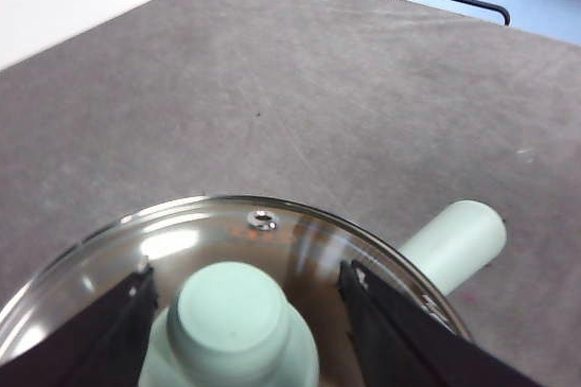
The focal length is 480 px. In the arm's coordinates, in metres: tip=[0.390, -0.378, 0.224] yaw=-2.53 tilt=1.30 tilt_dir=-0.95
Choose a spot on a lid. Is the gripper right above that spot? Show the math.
Lid: at (298, 242)
Where the gripper would land: (255, 286)
Gap right in the image ≈ 0.016 m
Gap up in the image ≈ 0.055 m
Image right, in the arm's axes = (cos(yaw), sin(yaw)) = (cos(-2.53), sin(-2.53)) = (-0.819, -0.574)
Image up, in the arm's axes = (-sin(yaw), cos(yaw)) = (0.574, -0.819)
Move = gap right · image right + gap up · image up = 0.016 · (-0.819, -0.574) + 0.055 · (0.574, -0.819) = (0.018, -0.054) m
New position = tip + move = (0.390, -0.378) + (0.018, -0.054) = (0.408, -0.432) m
Length of the move = √(0.018² + (-0.054)²) = 0.057 m
Lined up (within 0.02 m)? 0.057 ≥ 0.02, so no
